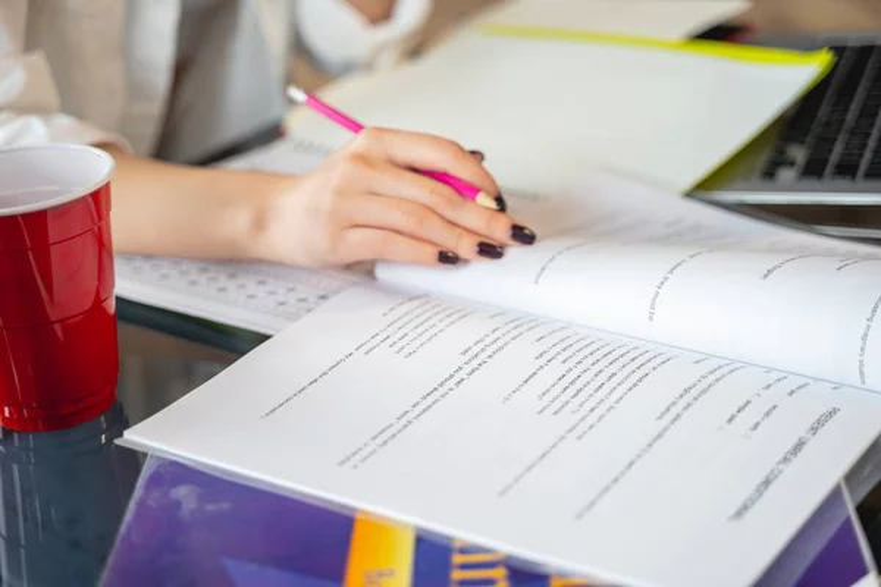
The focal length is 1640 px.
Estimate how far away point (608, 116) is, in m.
0.973
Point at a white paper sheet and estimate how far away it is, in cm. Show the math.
Position in the image: (573, 107)
Endpoints: (300, 112), (780, 112)
Apparent size = 780 - 300 = 480 px
True size ≈ 29.0 cm
Depth = focal length · true size / apparent size = 1640 · 29.0 / 480 = 99.1 cm
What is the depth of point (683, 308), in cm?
71.3
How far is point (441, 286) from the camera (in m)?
0.769
